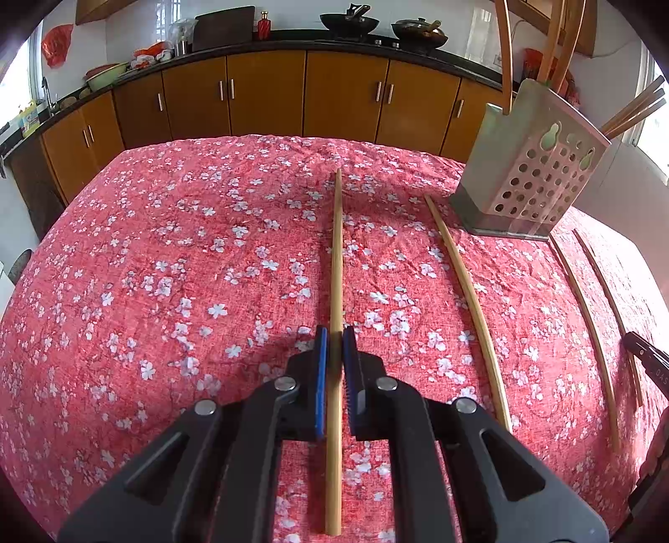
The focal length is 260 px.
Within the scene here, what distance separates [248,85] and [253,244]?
1.225m

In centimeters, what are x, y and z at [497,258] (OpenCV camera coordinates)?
(13.9, -1.2, 18.6)

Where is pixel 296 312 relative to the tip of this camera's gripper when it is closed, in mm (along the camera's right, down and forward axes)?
(-20, -13, 9)

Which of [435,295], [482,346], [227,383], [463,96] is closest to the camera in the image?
[227,383]

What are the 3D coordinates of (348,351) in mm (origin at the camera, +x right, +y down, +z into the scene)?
(6, 32, 101)

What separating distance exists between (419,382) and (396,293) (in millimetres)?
56

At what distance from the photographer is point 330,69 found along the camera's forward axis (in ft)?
3.003

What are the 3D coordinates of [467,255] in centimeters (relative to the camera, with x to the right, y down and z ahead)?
(10.6, -1.4, 18.4)

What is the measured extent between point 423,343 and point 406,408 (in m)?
0.074

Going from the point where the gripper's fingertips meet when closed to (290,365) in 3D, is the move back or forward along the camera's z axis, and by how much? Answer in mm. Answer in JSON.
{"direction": "back", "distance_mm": 39}

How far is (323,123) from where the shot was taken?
44.91 inches

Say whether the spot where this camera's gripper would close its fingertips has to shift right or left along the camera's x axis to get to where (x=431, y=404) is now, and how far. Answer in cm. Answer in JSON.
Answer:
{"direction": "right", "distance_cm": 3.3}

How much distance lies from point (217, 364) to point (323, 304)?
0.067m

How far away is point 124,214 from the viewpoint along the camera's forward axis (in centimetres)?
18.0

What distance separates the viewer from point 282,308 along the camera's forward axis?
0.459ft

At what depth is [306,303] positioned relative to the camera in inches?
5.66

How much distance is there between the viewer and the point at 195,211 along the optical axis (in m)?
0.186

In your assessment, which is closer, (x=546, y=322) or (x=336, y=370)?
(x=336, y=370)

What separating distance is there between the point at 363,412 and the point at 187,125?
152.7cm

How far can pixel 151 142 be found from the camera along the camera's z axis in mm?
1096

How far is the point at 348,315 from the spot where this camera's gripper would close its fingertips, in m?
0.018

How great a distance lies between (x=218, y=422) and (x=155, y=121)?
161.6cm

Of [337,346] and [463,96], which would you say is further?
[463,96]

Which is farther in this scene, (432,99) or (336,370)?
(432,99)

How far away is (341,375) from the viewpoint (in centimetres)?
11.6

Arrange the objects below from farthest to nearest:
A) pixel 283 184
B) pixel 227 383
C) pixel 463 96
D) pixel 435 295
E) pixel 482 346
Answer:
pixel 463 96 → pixel 283 184 → pixel 435 295 → pixel 482 346 → pixel 227 383

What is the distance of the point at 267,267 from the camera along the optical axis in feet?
0.518
